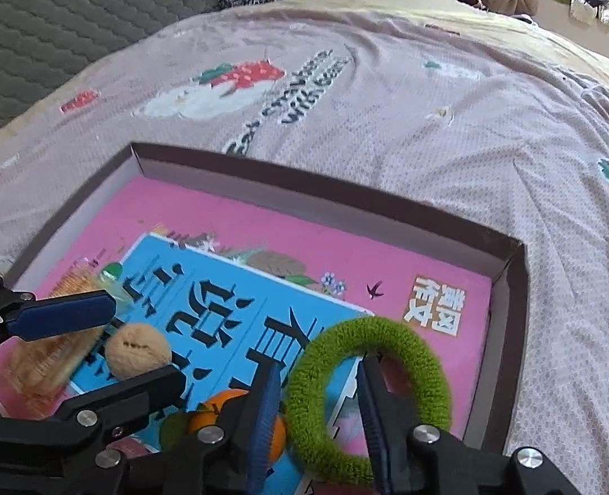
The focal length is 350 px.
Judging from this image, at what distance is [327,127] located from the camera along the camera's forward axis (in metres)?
0.294

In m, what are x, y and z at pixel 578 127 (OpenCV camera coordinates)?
(0.318, -0.153, 0.294)

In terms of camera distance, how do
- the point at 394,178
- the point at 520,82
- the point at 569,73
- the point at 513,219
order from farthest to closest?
the point at 569,73, the point at 520,82, the point at 394,178, the point at 513,219

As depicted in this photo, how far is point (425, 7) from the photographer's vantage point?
2.702ft

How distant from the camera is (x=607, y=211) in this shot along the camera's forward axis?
0.688 feet

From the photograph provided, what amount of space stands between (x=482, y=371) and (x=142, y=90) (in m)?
0.478

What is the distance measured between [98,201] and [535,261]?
32.4cm

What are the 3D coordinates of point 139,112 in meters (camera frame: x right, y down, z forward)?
(-0.191, -0.159, 0.347)

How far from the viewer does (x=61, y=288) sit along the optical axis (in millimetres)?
168

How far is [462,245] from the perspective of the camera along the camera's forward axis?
7.24 inches

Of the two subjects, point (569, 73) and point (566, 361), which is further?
point (569, 73)

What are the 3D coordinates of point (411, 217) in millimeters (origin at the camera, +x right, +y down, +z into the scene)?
(62, -18, 193)

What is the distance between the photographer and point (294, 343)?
0.546 ft

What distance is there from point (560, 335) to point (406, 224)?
11.6 centimetres

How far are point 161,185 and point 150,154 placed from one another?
0.100ft

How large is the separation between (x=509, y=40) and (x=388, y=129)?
671 mm

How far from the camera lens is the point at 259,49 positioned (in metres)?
0.443

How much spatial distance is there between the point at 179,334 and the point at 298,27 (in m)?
0.564

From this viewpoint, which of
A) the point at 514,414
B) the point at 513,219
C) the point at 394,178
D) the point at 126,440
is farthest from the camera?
the point at 394,178

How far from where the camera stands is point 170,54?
19.03 inches

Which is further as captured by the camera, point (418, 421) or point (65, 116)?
point (65, 116)

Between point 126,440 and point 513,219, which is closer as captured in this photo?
point 126,440

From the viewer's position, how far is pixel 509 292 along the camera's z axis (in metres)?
0.159
